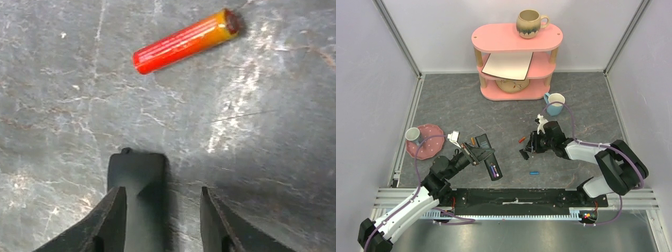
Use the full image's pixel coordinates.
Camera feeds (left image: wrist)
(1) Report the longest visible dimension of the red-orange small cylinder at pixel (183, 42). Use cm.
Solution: 4.4 cm.
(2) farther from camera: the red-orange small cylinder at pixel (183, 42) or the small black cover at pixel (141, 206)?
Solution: The small black cover.
